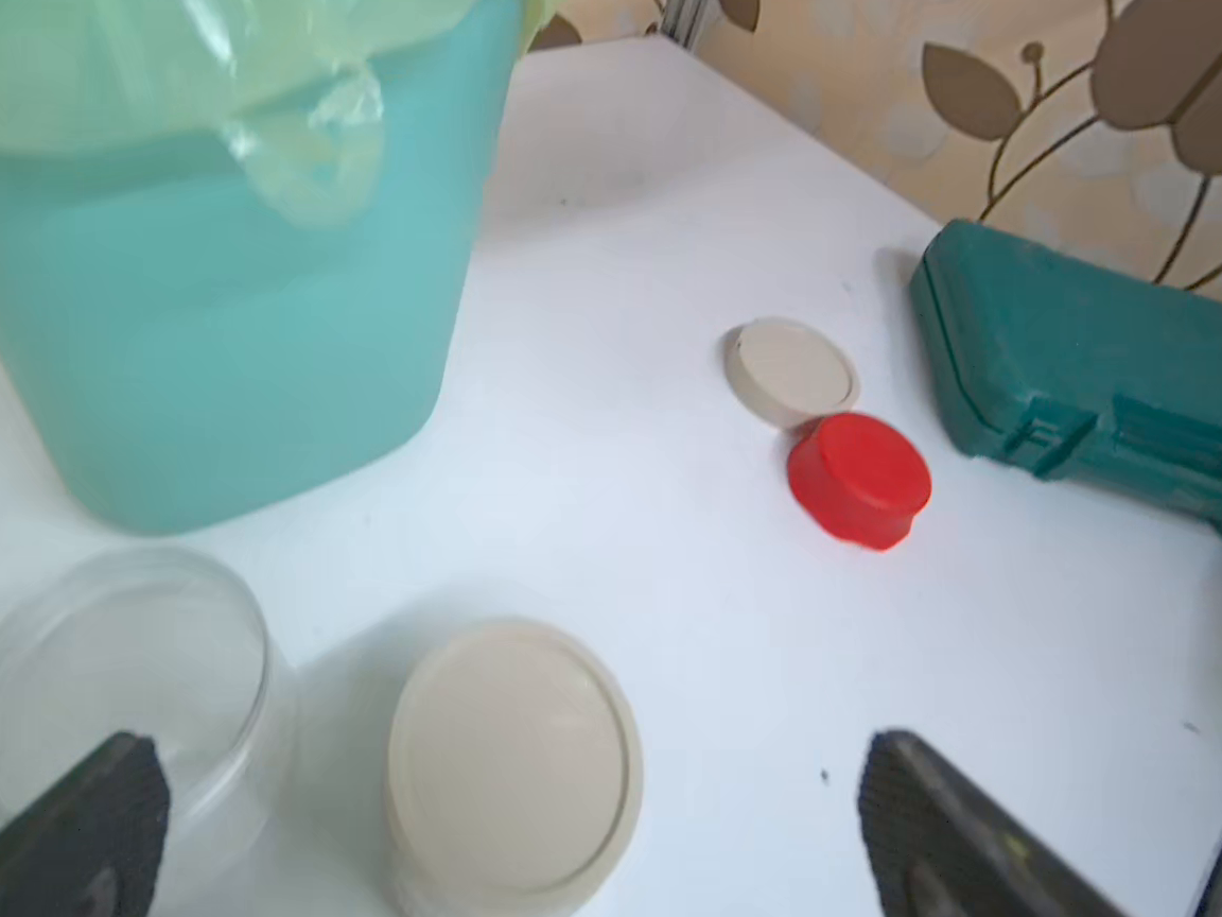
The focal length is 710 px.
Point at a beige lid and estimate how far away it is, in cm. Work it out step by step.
Location: (511, 766)
Edge pixels: (384, 786), (642, 786)
Span in pixels = 642 - 384 = 258 px
Physical span ≈ 7.7 cm
Distance = focal length * physical span / span in pixels = 710 * 7.7 / 258 = 21.2 cm
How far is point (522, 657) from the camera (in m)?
0.234
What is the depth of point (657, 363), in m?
0.449
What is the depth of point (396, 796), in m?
0.202
